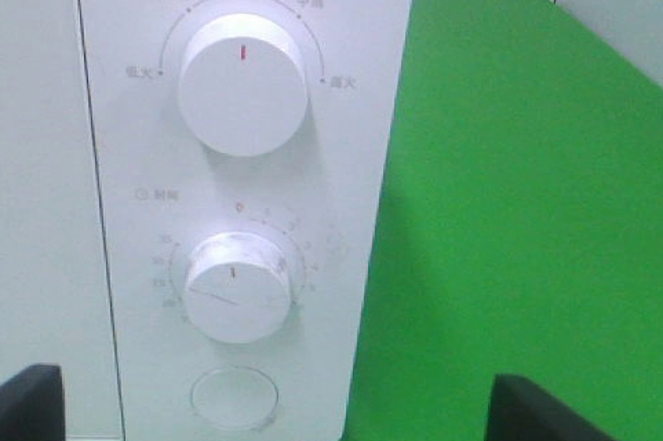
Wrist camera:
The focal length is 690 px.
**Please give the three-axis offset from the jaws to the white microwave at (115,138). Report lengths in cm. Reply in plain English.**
Looks like 5.0 cm left, 2.4 cm up and 11.2 cm forward.

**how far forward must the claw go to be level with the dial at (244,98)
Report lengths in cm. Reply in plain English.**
Approximately 9.2 cm.

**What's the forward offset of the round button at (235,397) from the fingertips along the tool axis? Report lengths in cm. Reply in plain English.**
13.7 cm.

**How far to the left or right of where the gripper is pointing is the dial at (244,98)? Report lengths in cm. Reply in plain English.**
Something like 0.9 cm left.

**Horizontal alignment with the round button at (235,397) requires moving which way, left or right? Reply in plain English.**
Easy: left.

